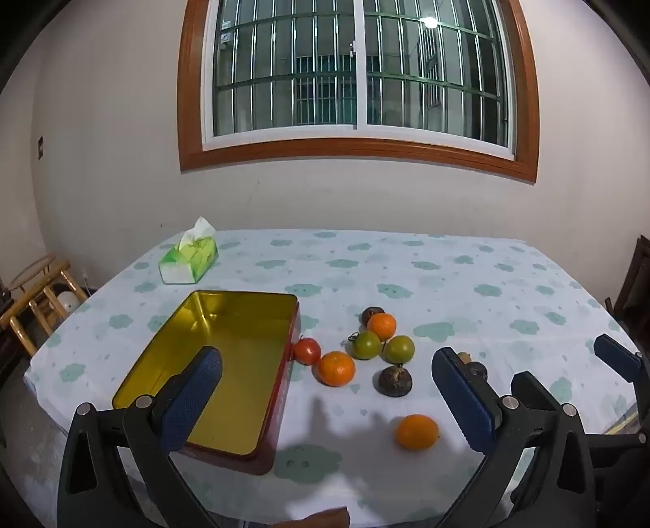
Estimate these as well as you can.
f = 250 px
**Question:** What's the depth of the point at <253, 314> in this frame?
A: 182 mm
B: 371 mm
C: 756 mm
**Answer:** B

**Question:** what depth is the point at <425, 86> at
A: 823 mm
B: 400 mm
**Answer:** A

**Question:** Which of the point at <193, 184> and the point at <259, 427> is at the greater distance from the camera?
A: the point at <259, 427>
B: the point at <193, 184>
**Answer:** B

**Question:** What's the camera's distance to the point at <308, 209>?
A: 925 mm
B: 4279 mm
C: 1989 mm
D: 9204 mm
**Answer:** A

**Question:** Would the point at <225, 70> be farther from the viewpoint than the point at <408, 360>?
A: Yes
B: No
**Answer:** A

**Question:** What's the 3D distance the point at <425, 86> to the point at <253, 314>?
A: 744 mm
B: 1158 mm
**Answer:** B

